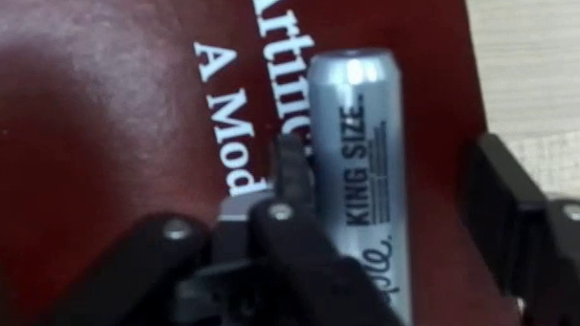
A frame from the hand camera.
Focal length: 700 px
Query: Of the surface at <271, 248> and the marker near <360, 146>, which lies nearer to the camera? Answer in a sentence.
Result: The surface at <271, 248> is in front.
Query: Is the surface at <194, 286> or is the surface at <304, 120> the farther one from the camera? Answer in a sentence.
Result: The surface at <304, 120> lies farther out.
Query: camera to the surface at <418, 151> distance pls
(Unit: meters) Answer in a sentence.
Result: Its depth is about 0.174 meters.
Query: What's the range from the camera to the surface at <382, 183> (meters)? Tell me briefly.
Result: Approximately 0.156 meters.
